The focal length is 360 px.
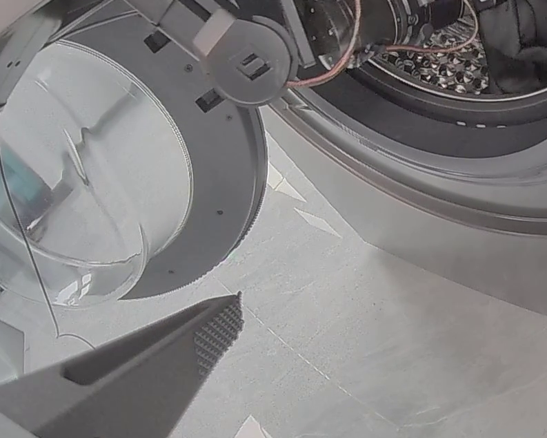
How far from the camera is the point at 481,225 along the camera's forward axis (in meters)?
0.29

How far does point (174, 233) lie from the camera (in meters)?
0.46

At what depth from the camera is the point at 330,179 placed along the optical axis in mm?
482

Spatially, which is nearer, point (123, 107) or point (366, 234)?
point (123, 107)

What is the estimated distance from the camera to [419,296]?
55.6cm

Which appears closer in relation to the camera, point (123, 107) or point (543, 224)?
point (543, 224)

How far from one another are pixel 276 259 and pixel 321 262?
13.1 centimetres

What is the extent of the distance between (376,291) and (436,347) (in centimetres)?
15.0

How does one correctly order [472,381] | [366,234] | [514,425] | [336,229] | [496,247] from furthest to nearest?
[336,229], [366,234], [472,381], [514,425], [496,247]

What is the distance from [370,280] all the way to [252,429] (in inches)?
13.30

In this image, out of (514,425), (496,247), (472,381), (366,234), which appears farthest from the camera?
(366,234)

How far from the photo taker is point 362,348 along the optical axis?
1.902 ft

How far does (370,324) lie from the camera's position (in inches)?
23.37

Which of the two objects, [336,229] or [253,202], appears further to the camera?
[336,229]

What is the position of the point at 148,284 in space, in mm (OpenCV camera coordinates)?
(-177, 96, 534)

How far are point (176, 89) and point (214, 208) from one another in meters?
0.15

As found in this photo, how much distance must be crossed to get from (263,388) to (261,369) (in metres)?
0.04

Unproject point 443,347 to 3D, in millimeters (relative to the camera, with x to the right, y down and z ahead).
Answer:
(232, 199, 487)

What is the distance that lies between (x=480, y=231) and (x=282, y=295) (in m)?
0.51

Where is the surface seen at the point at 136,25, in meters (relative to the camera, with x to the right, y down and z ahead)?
(-0.138, -0.167, 0.306)

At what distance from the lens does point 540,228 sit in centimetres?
23.3

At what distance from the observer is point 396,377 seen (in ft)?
1.68

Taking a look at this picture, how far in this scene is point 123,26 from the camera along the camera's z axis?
30.8 centimetres
